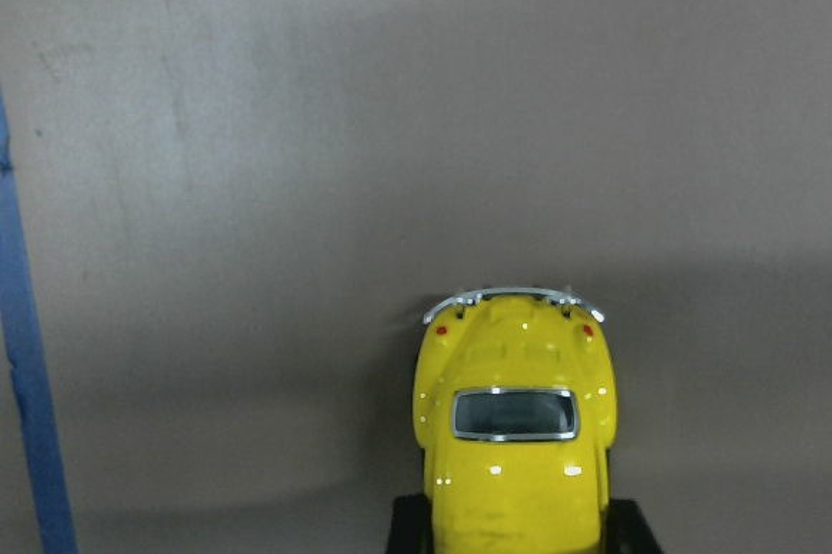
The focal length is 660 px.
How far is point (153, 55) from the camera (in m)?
0.162
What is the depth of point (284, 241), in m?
0.168
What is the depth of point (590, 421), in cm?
13.9
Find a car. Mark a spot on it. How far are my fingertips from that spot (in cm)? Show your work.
Where the fingertips would meet: pixel (513, 539), depth: about 16.0 cm
Car: pixel (513, 381), depth: about 14.0 cm
Forward = object depth - fingertip depth = 14.0 - 16.0 = -2.0 cm
Right of the fingertips: about -0.2 cm
Down from the fingertips: about -4.1 cm
Distance = sqrt(forward^2 + right^2 + down^2) = sqrt((-2.0)^2 + (-0.2)^2 + (-4.1)^2) = 4.6 cm
